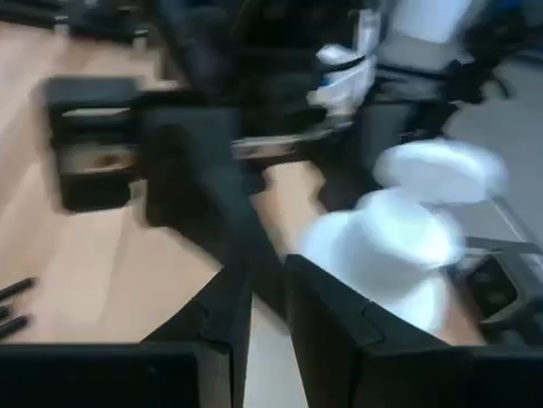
Does the gap between the lens and point (353, 329) exceed 50 mm?
a) No
b) Yes
b)

In this picture, how far from the camera is point (249, 78)?
a) 103 mm
b) 159 mm
b)

Work out how far point (295, 169) is from the camera's viewpoint.
a) 398 mm
b) 757 mm
c) 1440 mm
a)

Is point (310, 54) located more distant from the camera compared to point (196, 297)?
a) Yes
b) No
a)

Need depth of point (337, 372) from the camera.
a) 144 mm
b) 68 mm
b)

From the camera, how far is point (483, 218)?
a) 2023 mm
b) 5381 mm
c) 3300 mm
a)

How much is the distance from point (249, 78) to point (295, 169)?
a) 242 mm
b) 173 mm
a)

